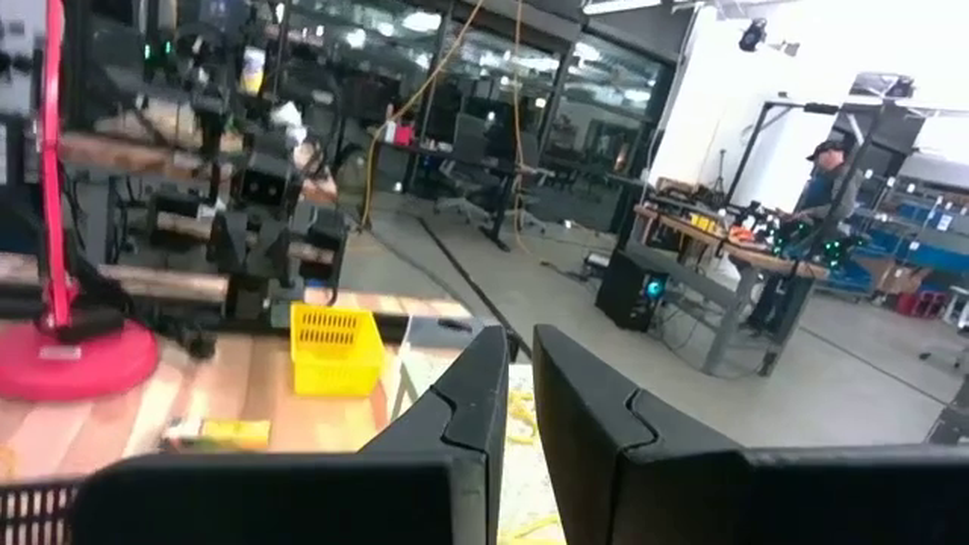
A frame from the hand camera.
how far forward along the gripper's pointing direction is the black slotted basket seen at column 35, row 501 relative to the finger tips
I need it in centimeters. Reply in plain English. The approach depth from the fingertips to the black slotted basket seen at column 35, row 501 is about 16.4 centimeters.
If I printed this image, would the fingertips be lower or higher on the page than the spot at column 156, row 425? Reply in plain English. The fingertips are higher in the image.
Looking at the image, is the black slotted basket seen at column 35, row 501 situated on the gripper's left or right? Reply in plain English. Relative to the end effector, the black slotted basket seen at column 35, row 501 falls on the left.
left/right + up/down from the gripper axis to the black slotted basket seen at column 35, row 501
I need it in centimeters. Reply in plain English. The alignment correction needed for the black slotted basket seen at column 35, row 501 in gripper coordinates is 31.9 centimeters to the left and 21.4 centimeters down.
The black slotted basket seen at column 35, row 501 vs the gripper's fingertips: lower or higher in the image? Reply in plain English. The black slotted basket seen at column 35, row 501 is lower in the image.
